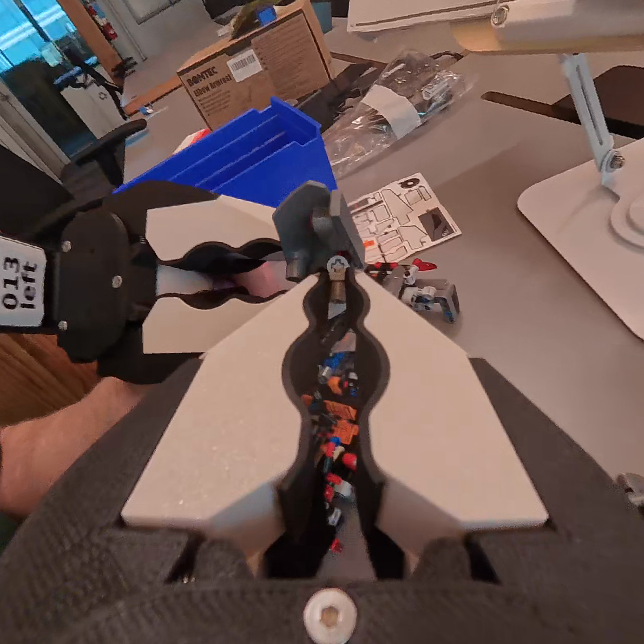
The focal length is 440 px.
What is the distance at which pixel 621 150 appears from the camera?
0.40 metres

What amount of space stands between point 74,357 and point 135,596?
18.7 cm

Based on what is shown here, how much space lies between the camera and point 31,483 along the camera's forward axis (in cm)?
35.6

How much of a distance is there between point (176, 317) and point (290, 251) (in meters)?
0.08

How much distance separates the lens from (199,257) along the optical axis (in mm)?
195

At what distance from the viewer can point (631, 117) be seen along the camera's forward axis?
0.43m

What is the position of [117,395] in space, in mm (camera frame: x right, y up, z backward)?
(-153, -55, -336)

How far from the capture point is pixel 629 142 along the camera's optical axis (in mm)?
411

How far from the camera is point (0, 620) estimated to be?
54mm

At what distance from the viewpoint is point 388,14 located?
37.5 cm

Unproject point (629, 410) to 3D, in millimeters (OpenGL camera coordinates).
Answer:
(185, -52, -256)

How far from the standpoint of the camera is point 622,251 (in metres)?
0.33

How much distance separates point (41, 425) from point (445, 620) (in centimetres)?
40.7

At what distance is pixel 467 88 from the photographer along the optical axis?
0.60 meters

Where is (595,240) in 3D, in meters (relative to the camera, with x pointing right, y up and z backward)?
(0.223, 0.067, -0.345)
